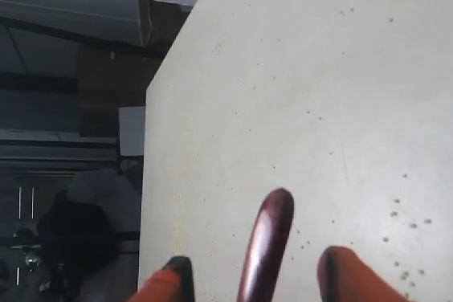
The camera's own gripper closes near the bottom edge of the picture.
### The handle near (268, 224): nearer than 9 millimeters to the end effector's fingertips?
No

